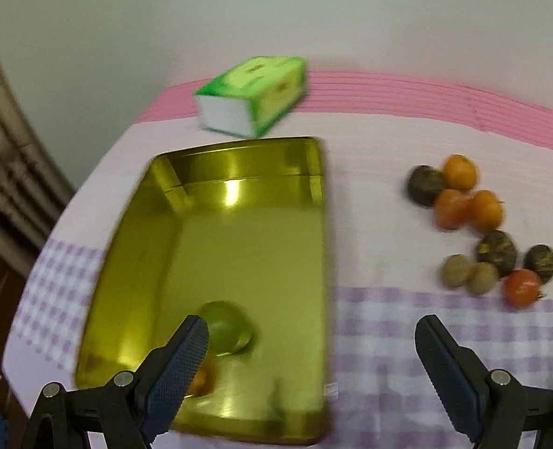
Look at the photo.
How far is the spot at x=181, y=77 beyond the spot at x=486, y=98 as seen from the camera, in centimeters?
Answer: The spot at x=181, y=77 is more remote from the camera than the spot at x=486, y=98 by 17 cm.
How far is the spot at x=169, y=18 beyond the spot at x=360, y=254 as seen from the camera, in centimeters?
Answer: The spot at x=169, y=18 is more remote from the camera than the spot at x=360, y=254 by 19 cm.
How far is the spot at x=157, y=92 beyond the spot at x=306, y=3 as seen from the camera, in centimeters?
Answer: The spot at x=157, y=92 is more remote from the camera than the spot at x=306, y=3 by 20 cm.
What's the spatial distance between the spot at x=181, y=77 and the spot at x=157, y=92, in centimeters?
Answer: The 3D distance between the spot at x=181, y=77 and the spot at x=157, y=92 comes to 8 cm.
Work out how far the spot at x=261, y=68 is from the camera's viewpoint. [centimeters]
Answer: The spot at x=261, y=68 lies at roughly 34 cm from the camera.
